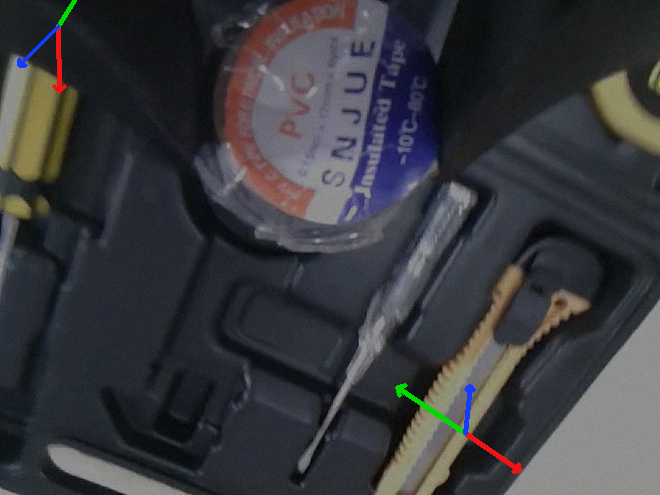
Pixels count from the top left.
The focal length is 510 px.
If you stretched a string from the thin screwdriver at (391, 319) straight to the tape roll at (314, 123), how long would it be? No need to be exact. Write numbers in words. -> ten centimetres
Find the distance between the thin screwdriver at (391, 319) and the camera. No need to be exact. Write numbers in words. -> nineteen centimetres
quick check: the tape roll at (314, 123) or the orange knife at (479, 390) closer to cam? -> the tape roll
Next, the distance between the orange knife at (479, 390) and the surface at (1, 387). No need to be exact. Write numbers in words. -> nineteen centimetres
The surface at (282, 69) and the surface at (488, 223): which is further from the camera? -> the surface at (488, 223)
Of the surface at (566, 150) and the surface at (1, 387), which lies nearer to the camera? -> the surface at (566, 150)
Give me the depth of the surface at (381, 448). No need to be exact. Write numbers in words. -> twenty-one centimetres
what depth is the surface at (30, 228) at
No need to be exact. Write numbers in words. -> nineteen centimetres
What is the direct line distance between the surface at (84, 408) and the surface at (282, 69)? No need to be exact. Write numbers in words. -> nineteen centimetres
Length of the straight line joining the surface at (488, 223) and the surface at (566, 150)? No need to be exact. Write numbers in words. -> three centimetres
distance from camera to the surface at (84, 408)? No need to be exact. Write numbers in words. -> twenty-one centimetres
